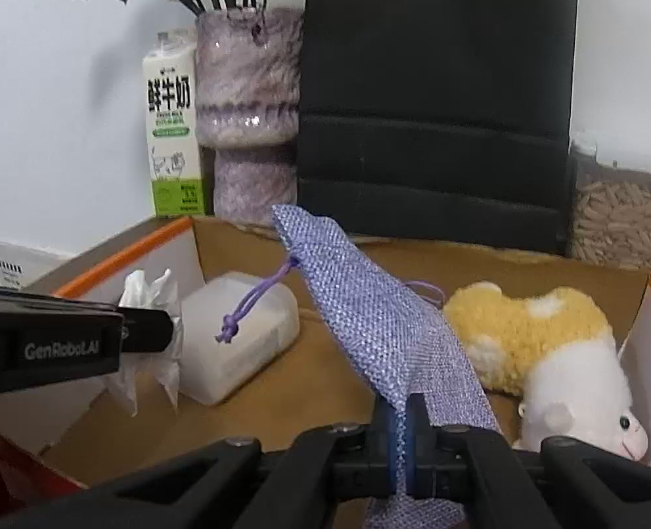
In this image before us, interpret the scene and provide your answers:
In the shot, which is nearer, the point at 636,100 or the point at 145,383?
the point at 145,383

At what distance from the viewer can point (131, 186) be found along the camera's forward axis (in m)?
0.769

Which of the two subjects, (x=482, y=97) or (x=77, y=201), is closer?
(x=482, y=97)

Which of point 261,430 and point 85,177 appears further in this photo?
point 85,177

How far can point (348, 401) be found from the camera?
10.78 inches

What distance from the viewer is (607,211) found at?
1.243 ft

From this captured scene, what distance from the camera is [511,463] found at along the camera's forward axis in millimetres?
77

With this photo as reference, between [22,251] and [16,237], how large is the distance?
0.137 feet

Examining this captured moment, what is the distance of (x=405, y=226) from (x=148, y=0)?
0.533 m

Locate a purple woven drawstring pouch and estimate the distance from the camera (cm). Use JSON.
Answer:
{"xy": [391, 328], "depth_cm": 13.8}

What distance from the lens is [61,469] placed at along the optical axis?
0.227 meters

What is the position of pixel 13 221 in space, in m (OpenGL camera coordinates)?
(-0.753, 0.109, -0.994)

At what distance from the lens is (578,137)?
382 mm

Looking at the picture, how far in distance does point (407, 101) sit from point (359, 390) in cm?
26.7

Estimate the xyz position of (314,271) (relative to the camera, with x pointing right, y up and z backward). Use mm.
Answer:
(-4, -2, -158)

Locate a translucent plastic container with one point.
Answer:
[240, 334]

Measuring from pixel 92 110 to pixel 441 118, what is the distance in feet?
2.062

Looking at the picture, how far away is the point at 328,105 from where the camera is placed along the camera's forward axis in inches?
17.91

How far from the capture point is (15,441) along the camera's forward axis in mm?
218
